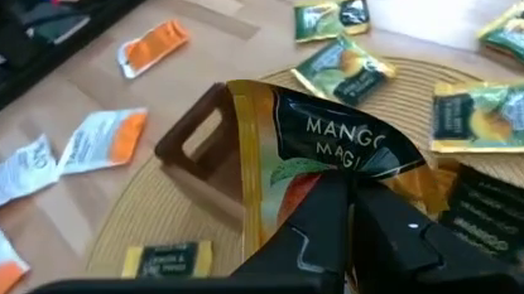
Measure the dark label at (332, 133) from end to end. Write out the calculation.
True size ≈ 3.7 cm
Opposite edges: (275, 122), (417, 150)
Size in the image = √((417 - 275)² + (150 - 122)²) = 145 px
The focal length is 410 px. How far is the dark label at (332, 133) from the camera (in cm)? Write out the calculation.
Depth = focal length × true size / size in the image = 410 × 3.7 / 145 = 10.5 cm
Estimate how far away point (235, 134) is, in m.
0.316
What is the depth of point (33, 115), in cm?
43.7
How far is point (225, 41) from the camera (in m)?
0.437
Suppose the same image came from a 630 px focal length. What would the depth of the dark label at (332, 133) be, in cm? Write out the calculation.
Depth = focal length × true size / size in the image = 630 × 3.7 / 145 = 16.1 cm
